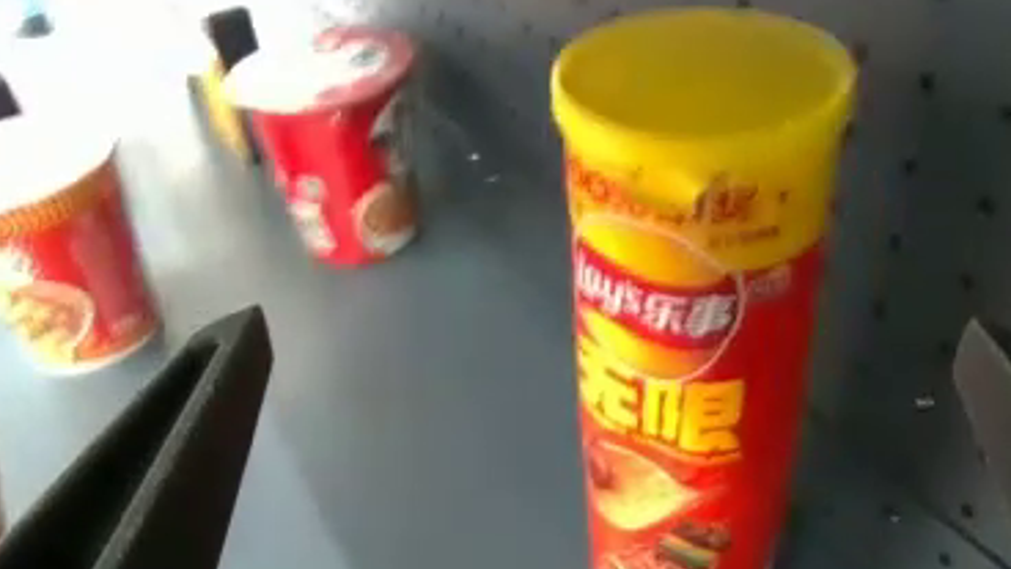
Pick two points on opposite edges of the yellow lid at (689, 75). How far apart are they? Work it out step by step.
True size: about 6.8 cm
Edges: (553, 68), (852, 84)
Size in pixels = sqrt((852 - 553)^2 + (84 - 68)^2) = 299 px
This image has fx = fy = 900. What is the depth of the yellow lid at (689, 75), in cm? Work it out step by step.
Depth = focal length * true size / size in pixels = 900 * 6.8 / 299 = 20.5 cm
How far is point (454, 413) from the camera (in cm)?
42.9
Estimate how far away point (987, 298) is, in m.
0.246
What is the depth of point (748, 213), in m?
0.198
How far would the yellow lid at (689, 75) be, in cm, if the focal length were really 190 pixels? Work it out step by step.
Depth = focal length * true size / size in pixels = 190 * 6.8 / 299 = 4.3 cm
